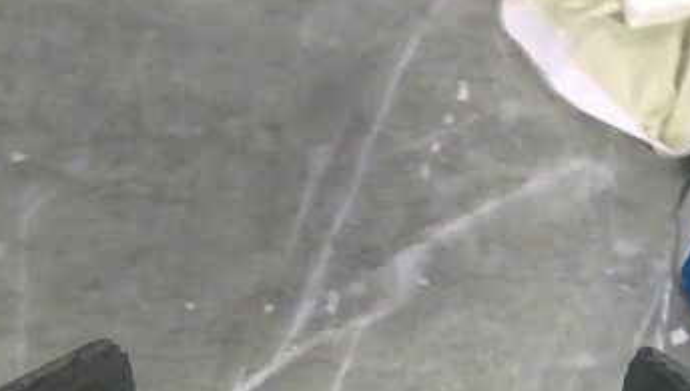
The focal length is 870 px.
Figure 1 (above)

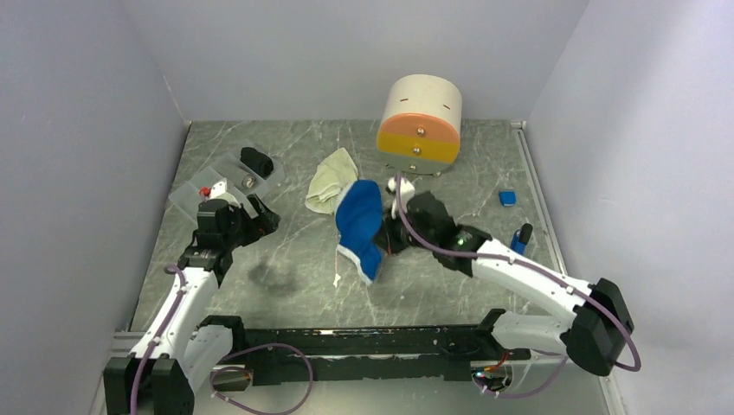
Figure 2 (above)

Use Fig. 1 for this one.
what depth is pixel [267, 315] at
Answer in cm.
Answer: 25.3 centimetres
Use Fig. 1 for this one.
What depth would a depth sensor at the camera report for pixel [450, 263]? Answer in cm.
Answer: 28.0 centimetres
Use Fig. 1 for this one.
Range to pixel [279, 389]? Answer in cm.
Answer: 25.3 centimetres
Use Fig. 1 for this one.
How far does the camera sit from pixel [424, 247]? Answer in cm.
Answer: 27.6 centimetres
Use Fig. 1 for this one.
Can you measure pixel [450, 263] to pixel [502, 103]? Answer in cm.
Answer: 5.8 centimetres
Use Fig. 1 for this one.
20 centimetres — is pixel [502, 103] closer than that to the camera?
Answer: no
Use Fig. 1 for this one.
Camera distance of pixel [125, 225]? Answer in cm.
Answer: 23.9 centimetres
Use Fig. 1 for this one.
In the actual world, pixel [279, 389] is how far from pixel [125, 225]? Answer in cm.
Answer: 6.5 centimetres
